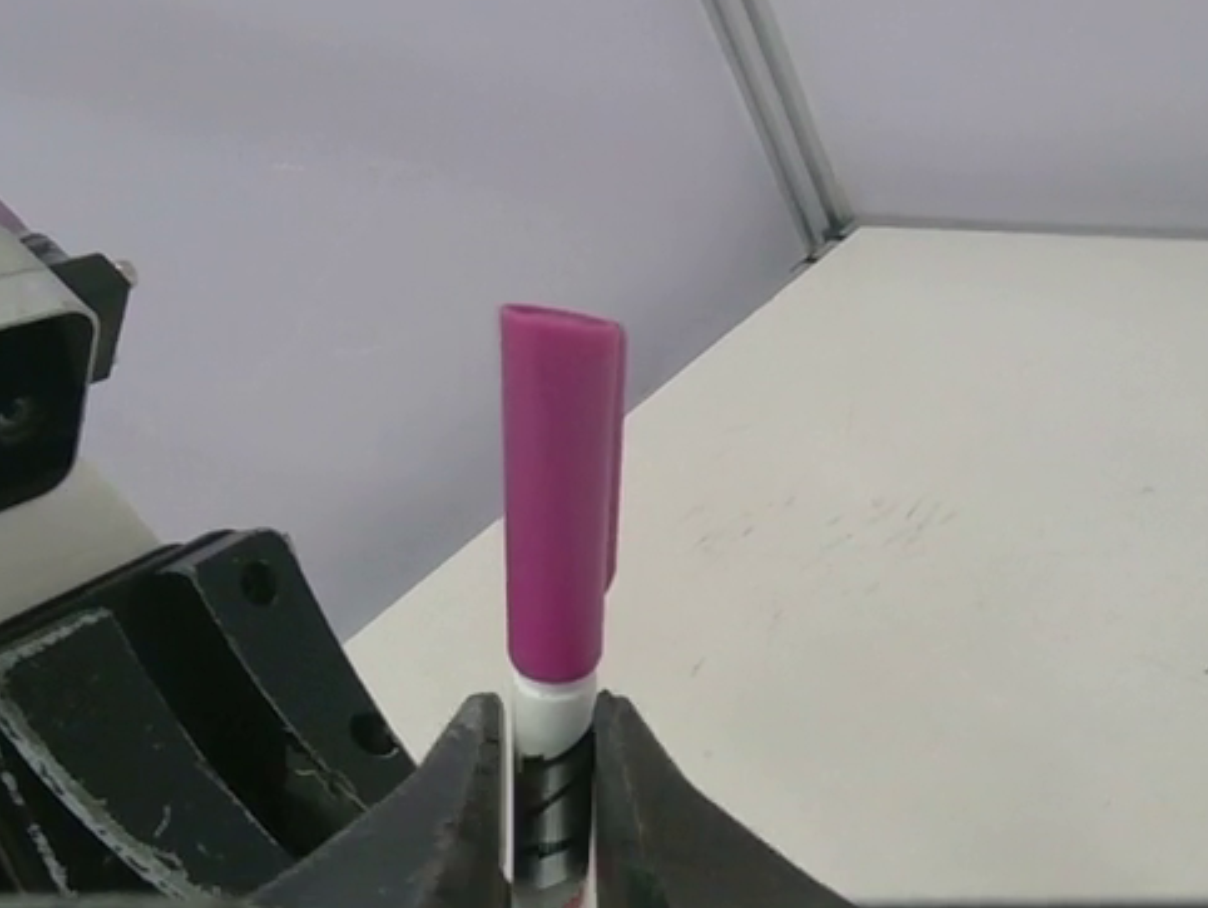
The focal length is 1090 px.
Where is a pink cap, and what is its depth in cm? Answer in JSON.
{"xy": [562, 349], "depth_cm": 10.2}
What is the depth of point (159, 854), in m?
0.156
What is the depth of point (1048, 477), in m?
0.477
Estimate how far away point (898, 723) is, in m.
0.414
